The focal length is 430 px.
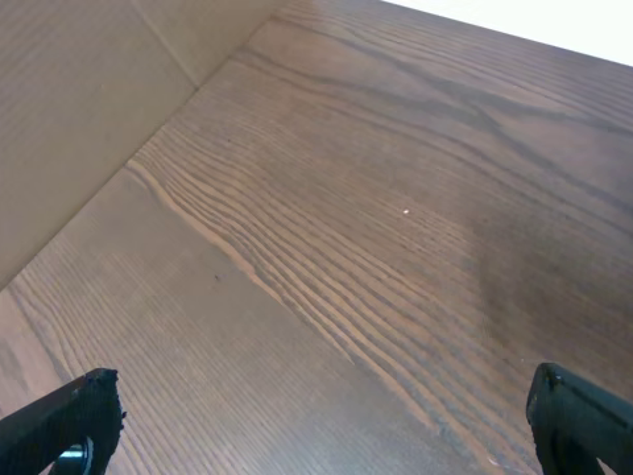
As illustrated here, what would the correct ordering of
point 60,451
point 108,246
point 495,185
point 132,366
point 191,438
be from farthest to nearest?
point 108,246 → point 132,366 → point 495,185 → point 191,438 → point 60,451

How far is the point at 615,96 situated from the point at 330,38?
0.31 meters

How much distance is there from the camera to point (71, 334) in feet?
1.40

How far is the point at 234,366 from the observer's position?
36.1cm

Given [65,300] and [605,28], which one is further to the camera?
[65,300]

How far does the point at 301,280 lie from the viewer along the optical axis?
379mm

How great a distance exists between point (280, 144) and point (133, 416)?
11.68 inches

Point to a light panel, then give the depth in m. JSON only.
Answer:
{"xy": [9, 145], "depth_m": 0.433}

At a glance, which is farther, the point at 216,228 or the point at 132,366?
the point at 216,228

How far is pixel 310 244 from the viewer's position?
0.39 metres

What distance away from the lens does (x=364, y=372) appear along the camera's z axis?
12.90 inches

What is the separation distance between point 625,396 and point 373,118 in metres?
0.31

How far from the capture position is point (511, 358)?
0.993 ft

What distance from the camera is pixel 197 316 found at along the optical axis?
15.50 inches

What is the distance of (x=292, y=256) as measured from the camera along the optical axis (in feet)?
1.29

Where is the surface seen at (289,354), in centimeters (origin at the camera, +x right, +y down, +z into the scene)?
(-2.2, 9.6, 35.2)

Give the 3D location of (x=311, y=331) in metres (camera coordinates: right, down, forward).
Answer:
(-0.004, 0.078, 0.355)

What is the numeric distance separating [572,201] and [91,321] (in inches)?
17.89
